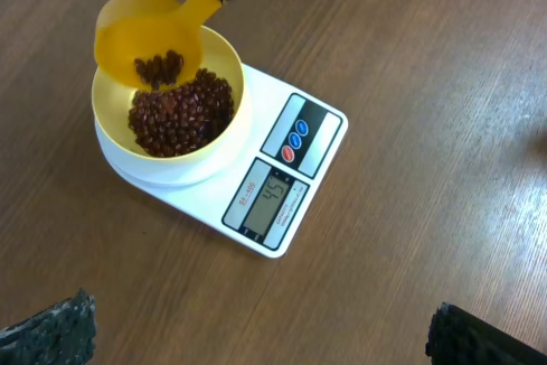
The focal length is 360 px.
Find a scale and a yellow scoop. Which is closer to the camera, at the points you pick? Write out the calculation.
Scale: at (251, 202), depth ≈ 32.3 cm
Yellow scoop: at (147, 25), depth ≈ 21.6 cm
Compare the depths: 21.6 < 32.3
Closer: yellow scoop
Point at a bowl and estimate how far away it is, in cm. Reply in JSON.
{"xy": [112, 95], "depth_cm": 30.0}
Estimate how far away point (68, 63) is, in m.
0.386
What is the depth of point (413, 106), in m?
0.364
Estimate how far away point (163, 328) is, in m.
0.317
